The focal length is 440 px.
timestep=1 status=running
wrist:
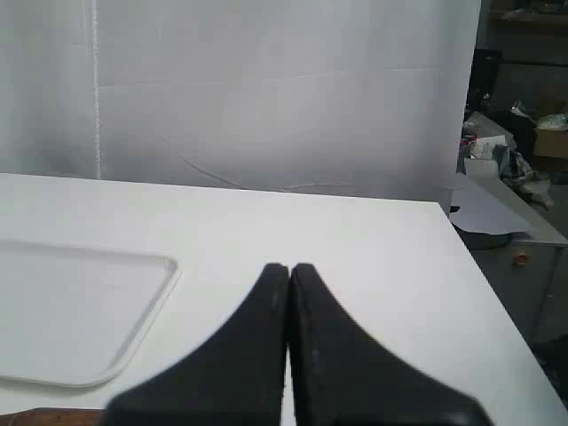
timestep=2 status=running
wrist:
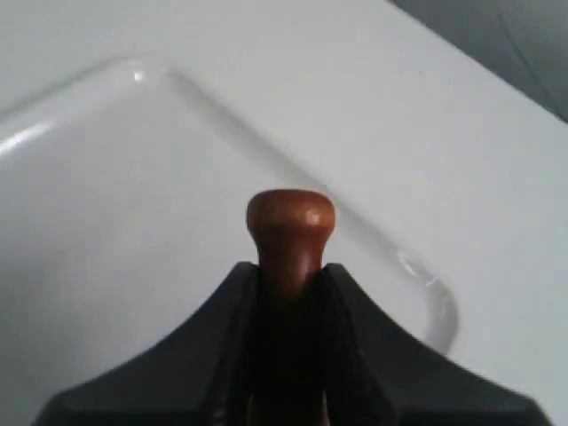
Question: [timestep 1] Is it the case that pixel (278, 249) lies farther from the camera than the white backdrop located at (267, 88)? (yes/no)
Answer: no

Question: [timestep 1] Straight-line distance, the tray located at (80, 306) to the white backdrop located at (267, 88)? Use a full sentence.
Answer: The distance of the tray located at (80, 306) from the white backdrop located at (267, 88) is about 0.481 meters.

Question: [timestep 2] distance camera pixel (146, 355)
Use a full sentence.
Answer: The camera's distance to pixel (146, 355) comes out to 0.071 meters.

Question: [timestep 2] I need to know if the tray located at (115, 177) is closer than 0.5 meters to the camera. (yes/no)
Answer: yes

